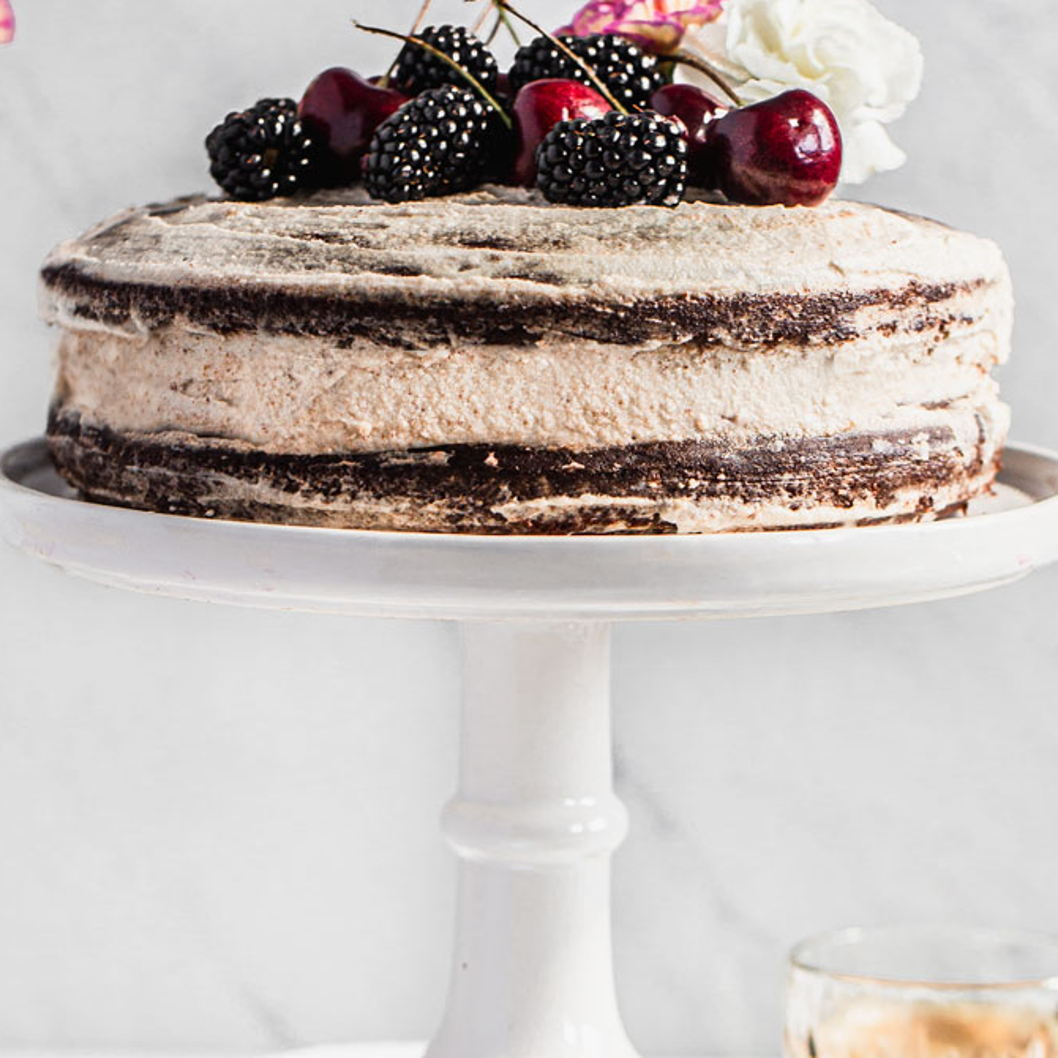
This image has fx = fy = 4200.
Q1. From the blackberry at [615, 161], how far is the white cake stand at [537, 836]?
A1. approximately 0.143 metres

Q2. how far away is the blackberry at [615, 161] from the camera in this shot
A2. approximately 0.811 metres

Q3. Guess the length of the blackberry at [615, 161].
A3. approximately 0.029 metres

